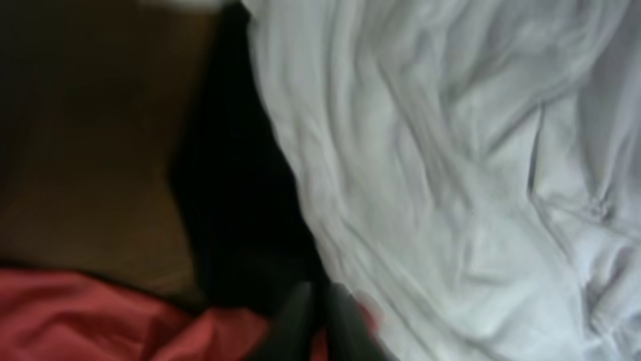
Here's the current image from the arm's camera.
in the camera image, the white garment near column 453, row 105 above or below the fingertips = above
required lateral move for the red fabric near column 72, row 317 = left
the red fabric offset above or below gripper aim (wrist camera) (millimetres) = 106 down
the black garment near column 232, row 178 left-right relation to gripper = left
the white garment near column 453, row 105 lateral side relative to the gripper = right
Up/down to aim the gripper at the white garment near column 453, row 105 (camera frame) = up
